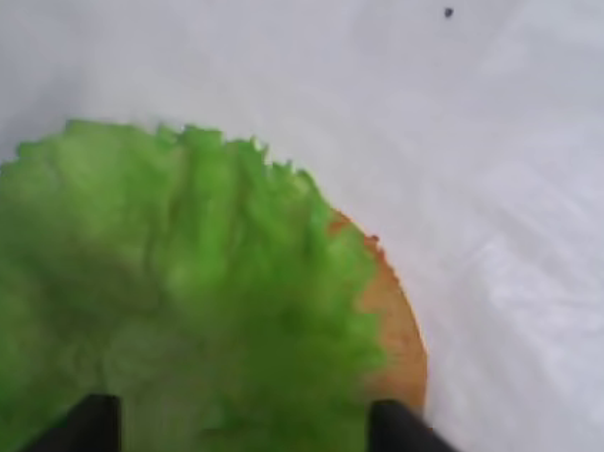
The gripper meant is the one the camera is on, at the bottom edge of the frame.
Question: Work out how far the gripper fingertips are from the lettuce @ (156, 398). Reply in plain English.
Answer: About 1.5 inches.

